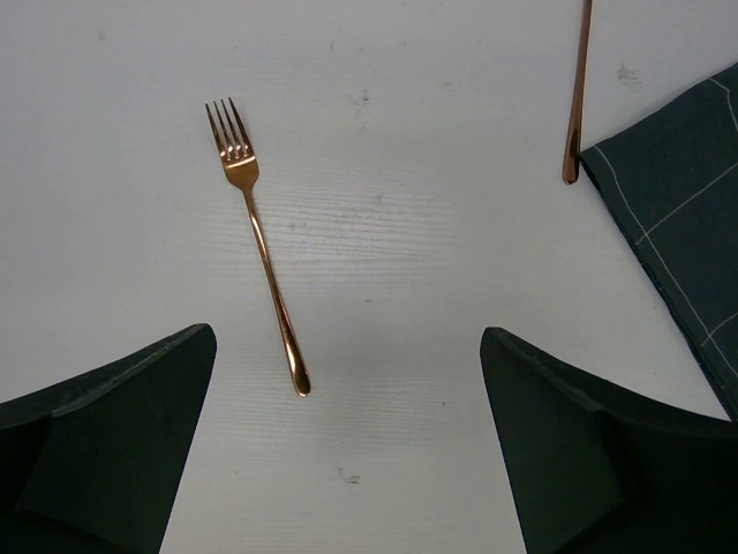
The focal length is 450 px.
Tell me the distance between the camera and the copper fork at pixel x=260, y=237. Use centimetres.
31.8 centimeters
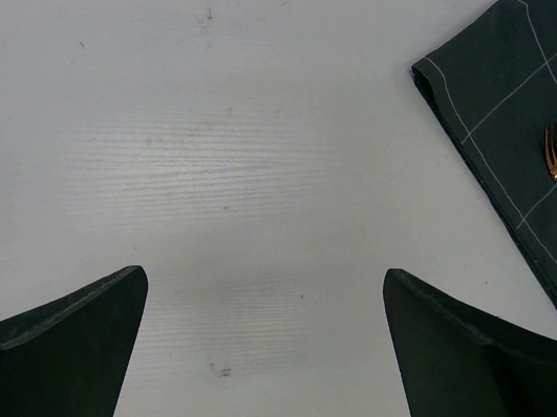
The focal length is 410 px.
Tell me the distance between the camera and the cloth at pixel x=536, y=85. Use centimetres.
34.6 centimeters
